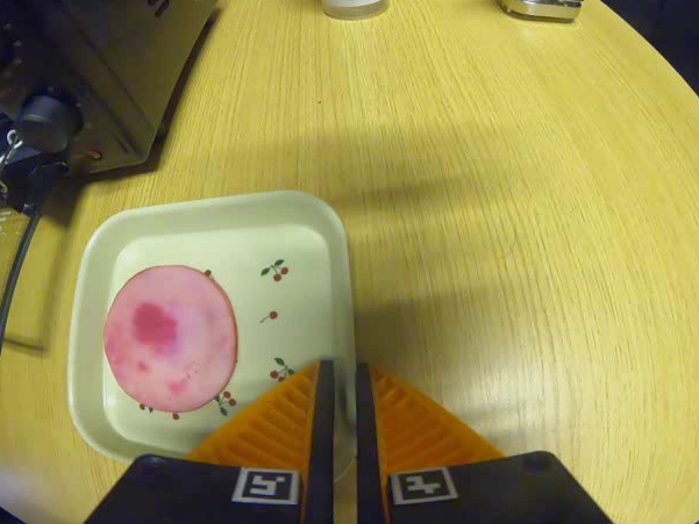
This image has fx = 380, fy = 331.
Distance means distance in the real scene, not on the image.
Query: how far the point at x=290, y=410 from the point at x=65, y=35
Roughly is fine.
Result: ~21cm
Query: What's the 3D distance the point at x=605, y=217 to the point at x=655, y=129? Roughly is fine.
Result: ~10cm
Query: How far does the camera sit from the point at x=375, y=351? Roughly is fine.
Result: ~16cm
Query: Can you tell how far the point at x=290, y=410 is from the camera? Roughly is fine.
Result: ~11cm
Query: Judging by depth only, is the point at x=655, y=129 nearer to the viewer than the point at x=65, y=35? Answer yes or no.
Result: no
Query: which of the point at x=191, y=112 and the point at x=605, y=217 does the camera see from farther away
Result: the point at x=191, y=112
